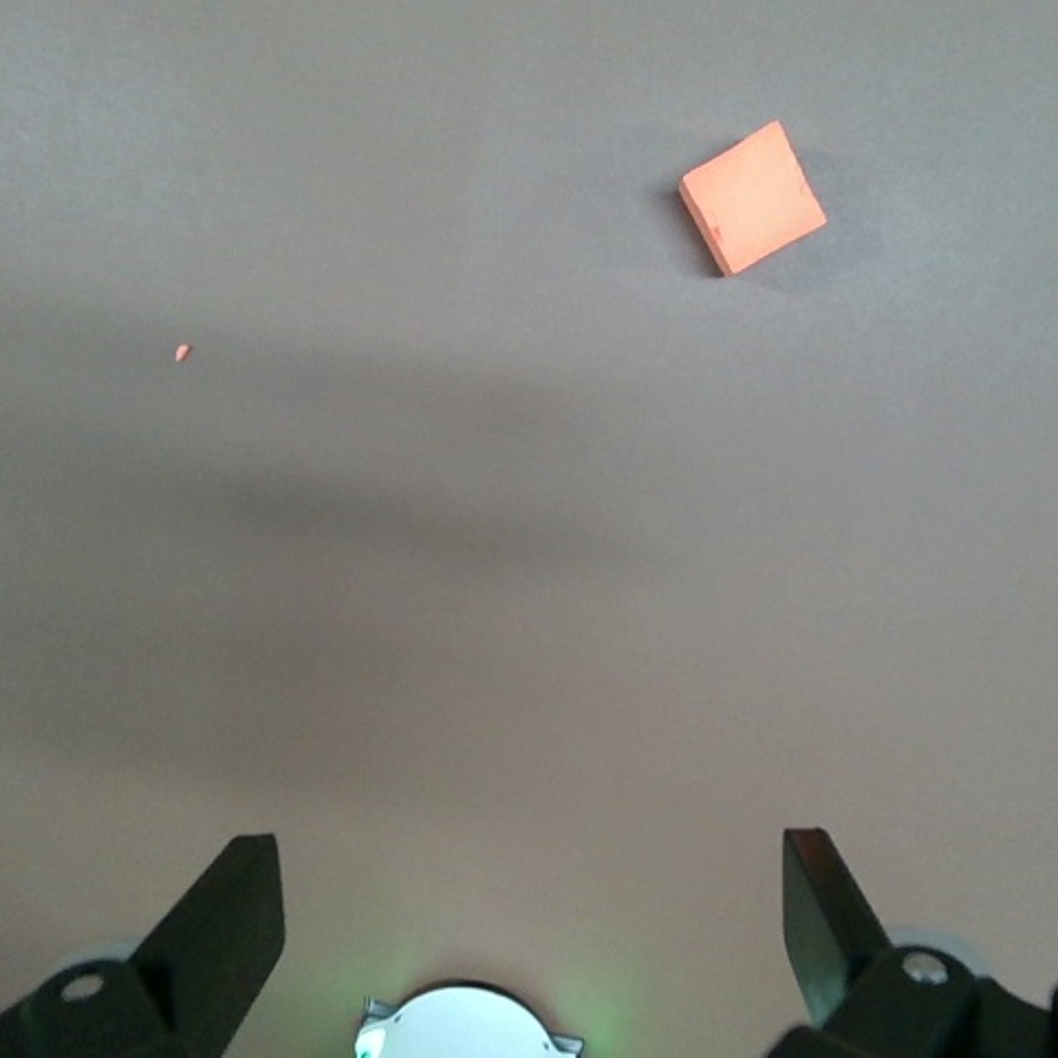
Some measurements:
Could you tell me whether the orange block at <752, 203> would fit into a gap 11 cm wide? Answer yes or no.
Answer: Yes
